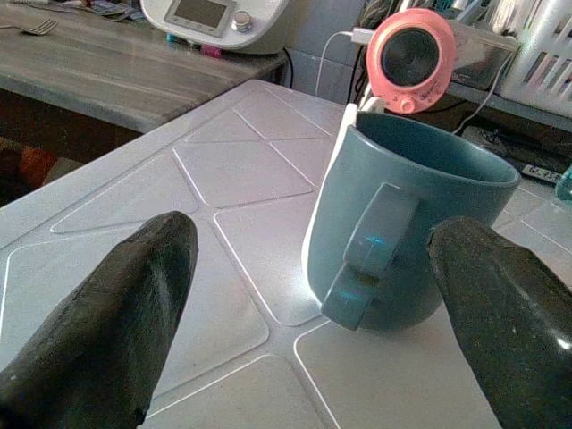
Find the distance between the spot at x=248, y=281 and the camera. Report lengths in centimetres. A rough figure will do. 19cm
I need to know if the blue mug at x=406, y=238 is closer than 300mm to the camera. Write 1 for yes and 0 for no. 1
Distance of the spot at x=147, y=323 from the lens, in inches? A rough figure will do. 3in
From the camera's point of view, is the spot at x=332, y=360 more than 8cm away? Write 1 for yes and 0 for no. 1
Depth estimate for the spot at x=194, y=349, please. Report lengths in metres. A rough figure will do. 0.15m
